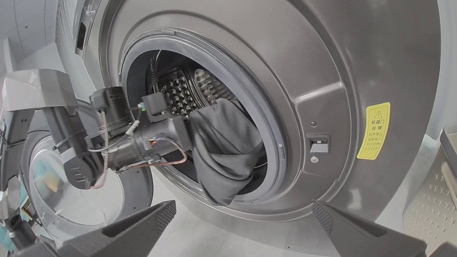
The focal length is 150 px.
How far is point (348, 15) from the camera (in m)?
0.060
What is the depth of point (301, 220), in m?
0.216
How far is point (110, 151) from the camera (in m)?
0.171
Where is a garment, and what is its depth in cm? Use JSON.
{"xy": [224, 151], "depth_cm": 21.6}
